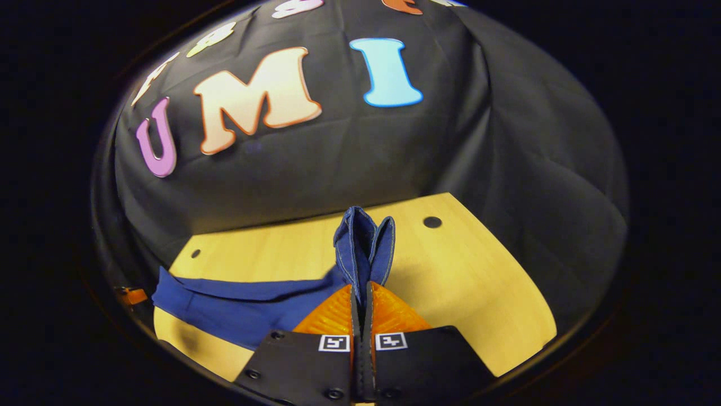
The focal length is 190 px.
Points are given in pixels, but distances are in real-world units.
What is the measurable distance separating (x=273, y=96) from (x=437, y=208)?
1.565 feet

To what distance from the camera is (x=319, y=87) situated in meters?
0.279

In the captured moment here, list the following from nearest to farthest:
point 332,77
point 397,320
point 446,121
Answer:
point 397,320, point 332,77, point 446,121

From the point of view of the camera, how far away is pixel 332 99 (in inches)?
11.90

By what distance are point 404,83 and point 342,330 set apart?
44.5 cm

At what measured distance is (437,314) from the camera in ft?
0.675

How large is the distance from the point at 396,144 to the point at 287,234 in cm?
35.7

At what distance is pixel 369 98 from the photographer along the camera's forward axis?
31.1cm

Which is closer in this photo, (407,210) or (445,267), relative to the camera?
(445,267)

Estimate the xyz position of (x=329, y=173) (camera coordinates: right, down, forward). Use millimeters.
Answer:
(-72, -88, 405)

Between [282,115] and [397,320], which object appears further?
[282,115]

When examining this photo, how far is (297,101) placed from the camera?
0.285 m

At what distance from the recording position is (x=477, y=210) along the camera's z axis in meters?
0.534

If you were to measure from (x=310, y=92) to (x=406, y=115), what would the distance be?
21.3 centimetres

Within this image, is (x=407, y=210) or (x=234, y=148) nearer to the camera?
(x=234, y=148)

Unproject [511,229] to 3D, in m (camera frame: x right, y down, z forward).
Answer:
(0.502, 0.085, 0.452)

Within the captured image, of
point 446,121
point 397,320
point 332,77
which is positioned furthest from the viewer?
point 446,121

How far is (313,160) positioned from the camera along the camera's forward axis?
37.9 centimetres

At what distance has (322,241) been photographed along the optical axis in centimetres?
38.5

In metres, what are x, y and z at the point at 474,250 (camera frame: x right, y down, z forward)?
(0.220, 0.095, 0.295)

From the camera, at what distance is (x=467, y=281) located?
0.789 ft

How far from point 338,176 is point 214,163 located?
316 mm

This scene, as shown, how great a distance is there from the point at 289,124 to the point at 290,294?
0.361 meters
